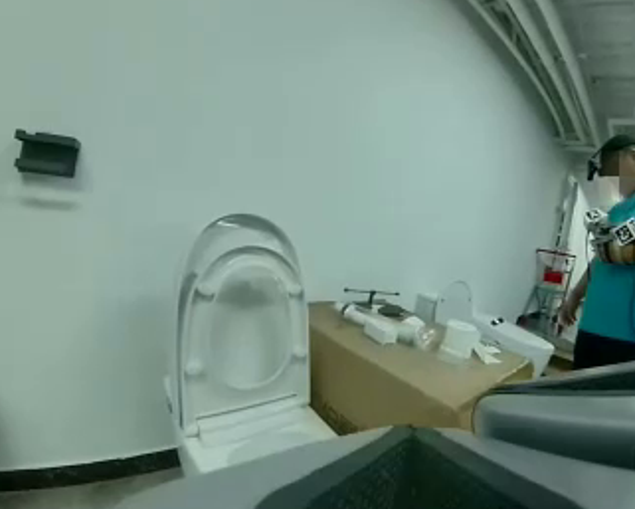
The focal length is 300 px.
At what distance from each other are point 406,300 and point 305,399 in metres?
0.907

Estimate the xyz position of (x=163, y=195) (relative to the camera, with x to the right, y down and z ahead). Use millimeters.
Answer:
(-487, -186, 949)

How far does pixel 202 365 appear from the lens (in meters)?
0.725

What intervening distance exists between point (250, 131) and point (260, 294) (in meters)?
0.568

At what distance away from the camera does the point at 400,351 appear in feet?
2.854

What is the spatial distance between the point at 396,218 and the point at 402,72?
2.465ft

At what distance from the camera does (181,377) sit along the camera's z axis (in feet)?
2.298

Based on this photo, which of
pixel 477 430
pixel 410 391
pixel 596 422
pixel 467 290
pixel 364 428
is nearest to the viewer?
pixel 596 422

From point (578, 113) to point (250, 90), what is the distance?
3.000m

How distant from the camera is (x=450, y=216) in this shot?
67.66 inches

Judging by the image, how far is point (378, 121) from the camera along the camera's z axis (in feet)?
4.367

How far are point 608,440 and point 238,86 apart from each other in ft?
3.937

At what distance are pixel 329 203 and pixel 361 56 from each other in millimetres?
683

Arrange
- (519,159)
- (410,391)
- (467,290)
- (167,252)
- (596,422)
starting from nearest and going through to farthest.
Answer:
(596,422) < (410,391) < (167,252) < (467,290) < (519,159)

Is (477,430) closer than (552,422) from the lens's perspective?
No

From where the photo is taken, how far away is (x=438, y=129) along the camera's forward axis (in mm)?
1551

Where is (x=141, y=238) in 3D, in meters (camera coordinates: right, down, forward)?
(-0.550, -0.054, 0.932)

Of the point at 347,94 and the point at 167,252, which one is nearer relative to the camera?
the point at 167,252

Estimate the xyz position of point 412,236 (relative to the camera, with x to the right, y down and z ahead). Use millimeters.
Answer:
(503, -102, 1558)

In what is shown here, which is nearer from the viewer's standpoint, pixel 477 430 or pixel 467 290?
pixel 477 430

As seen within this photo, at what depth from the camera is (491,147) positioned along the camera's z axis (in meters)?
1.884

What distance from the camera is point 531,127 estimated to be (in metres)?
2.239

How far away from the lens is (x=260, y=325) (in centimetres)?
88.7
